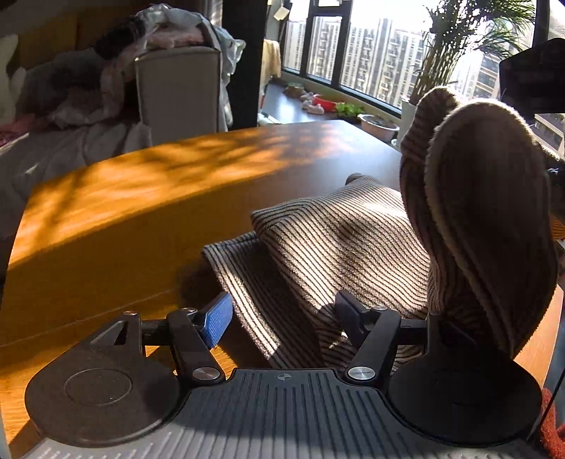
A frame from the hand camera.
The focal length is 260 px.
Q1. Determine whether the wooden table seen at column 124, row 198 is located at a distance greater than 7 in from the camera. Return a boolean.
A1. true

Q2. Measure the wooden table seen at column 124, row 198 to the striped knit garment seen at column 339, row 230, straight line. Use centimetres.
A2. around 23.1 cm

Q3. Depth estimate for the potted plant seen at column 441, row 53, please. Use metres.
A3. around 1.214 m

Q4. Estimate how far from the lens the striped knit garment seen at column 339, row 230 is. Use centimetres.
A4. around 17.4 cm

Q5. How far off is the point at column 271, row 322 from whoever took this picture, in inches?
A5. around 5.7 in

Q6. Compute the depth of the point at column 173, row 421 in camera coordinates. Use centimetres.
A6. around 4.0 cm

